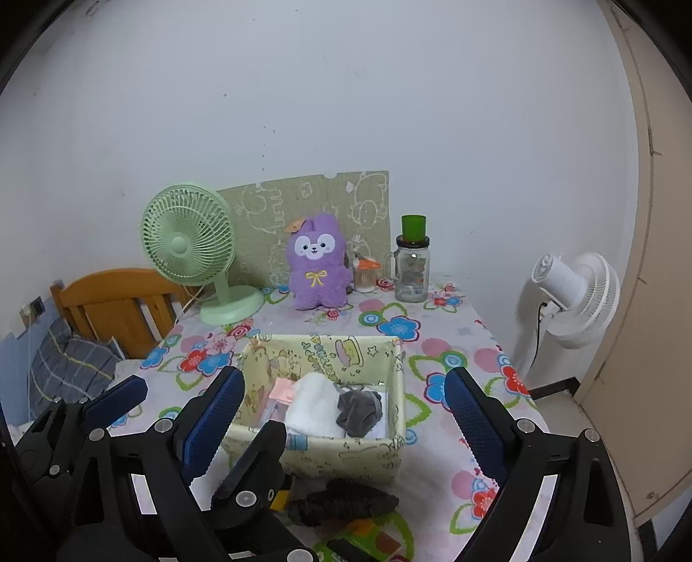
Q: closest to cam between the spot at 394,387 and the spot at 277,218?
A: the spot at 394,387
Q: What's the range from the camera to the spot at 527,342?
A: 31.7 inches
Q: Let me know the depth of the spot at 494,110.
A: 18.7 inches
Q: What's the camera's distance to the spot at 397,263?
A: 21.6 inches
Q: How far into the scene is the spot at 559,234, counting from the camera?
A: 24.3 inches
